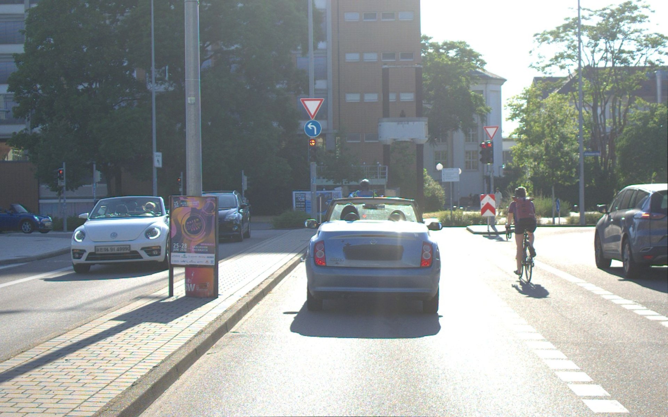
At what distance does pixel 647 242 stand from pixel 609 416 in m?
12.7

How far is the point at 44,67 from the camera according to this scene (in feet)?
260

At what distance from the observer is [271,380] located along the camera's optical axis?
957 centimetres

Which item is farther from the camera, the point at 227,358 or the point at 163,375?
the point at 227,358

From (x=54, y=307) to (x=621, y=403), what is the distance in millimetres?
8814

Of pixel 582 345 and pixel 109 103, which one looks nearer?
pixel 582 345

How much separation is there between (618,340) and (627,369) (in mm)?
2121

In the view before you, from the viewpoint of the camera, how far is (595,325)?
44.7 feet

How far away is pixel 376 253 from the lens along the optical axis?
14.0 metres

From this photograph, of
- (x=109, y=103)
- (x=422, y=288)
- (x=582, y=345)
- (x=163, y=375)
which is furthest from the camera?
(x=109, y=103)

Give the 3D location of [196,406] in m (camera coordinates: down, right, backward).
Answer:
(1.39, -0.94, -8.29)

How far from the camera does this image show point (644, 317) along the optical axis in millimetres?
14598

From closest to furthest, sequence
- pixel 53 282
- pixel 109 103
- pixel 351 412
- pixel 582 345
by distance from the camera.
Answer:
pixel 351 412 < pixel 582 345 < pixel 53 282 < pixel 109 103

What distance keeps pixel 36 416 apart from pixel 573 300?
10.8 metres

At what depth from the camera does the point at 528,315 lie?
14.6m

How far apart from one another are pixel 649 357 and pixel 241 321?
4.28 metres

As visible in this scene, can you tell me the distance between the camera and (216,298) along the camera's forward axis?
14651mm

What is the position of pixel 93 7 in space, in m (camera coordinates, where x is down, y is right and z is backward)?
(-13.00, -15.84, -79.14)

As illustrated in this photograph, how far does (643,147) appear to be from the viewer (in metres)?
72.2

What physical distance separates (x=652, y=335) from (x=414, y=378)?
3.98 m

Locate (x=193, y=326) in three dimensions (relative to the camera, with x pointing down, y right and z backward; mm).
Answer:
(1206, -1373, -11821)

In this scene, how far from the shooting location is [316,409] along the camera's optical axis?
825cm
